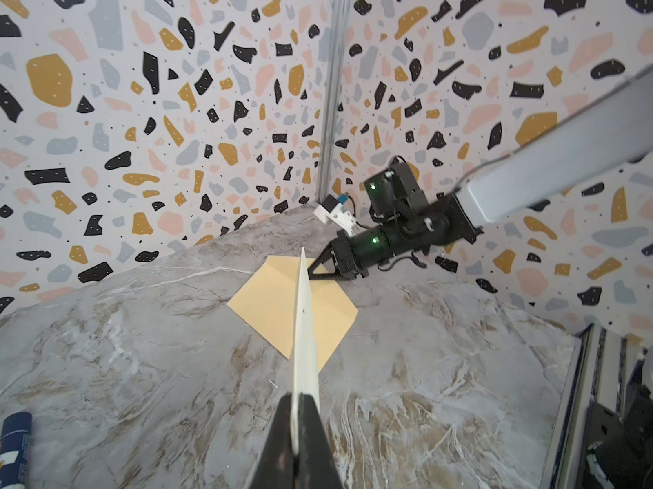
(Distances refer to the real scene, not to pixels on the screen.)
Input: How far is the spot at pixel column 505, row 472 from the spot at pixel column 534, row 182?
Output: 32.6 centimetres
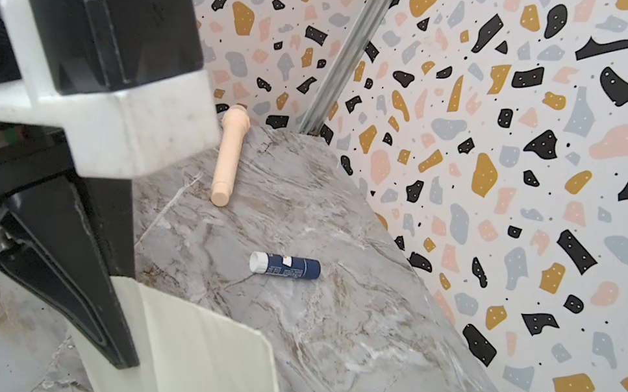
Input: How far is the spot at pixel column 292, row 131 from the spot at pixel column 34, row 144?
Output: 85.6 centimetres
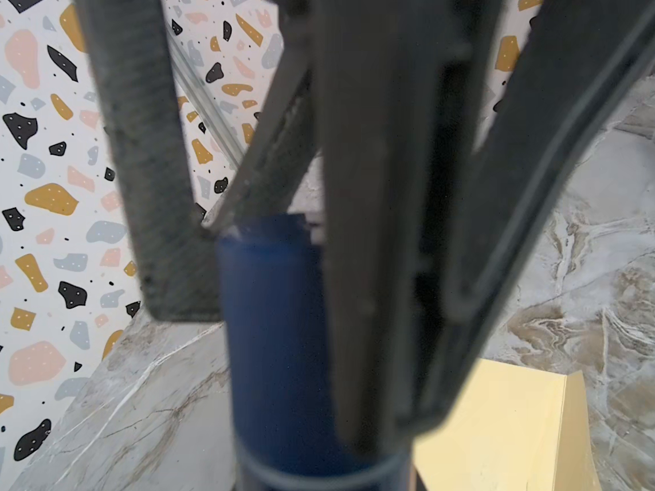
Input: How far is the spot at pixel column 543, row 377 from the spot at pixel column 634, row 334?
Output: 7.2 centimetres
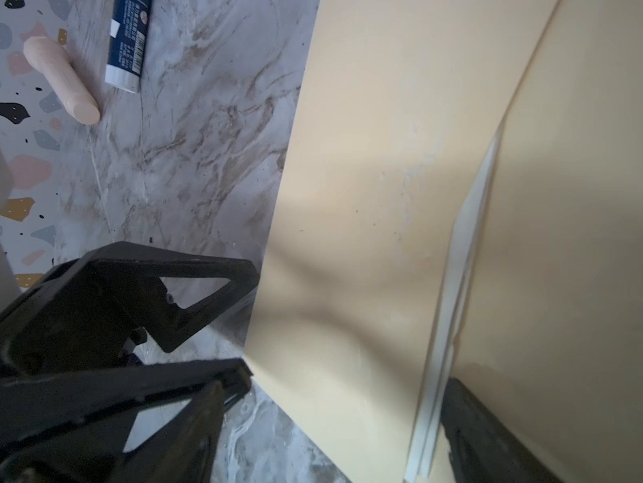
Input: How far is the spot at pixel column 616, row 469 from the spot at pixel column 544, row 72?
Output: 10.5 centimetres
